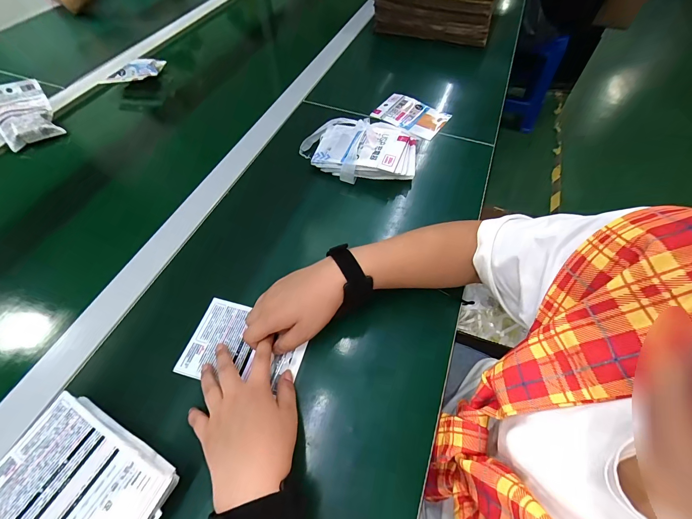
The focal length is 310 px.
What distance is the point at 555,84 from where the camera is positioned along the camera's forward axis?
6.264 ft

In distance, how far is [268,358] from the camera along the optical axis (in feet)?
1.136

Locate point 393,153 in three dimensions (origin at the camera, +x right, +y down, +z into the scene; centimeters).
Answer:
(7.7, -17.3, 51.2)

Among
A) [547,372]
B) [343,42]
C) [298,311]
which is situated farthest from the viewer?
[343,42]

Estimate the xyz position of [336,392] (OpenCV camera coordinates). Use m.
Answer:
(-0.011, 0.151, 0.357)

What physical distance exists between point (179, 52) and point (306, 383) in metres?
1.272

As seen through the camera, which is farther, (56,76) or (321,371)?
(56,76)

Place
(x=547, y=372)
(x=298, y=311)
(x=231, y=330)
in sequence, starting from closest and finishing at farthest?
(x=547, y=372), (x=298, y=311), (x=231, y=330)

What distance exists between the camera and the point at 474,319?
1059mm

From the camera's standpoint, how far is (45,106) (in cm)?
61.0

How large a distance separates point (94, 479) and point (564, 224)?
0.482 meters

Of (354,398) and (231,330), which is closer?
(354,398)

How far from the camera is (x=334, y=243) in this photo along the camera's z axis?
0.590 metres

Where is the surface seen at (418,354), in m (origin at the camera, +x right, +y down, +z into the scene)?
(0.091, 0.118, 0.390)

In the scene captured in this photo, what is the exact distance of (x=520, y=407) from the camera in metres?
0.257

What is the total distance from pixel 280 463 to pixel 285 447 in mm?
14

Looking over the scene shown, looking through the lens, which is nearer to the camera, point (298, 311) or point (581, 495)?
point (581, 495)

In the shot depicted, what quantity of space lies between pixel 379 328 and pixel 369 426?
0.111m

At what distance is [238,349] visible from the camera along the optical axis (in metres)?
0.381

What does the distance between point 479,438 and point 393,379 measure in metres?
0.104

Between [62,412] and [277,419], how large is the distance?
21.5 centimetres

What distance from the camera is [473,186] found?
1.803 ft

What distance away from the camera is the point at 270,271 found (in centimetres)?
63.5
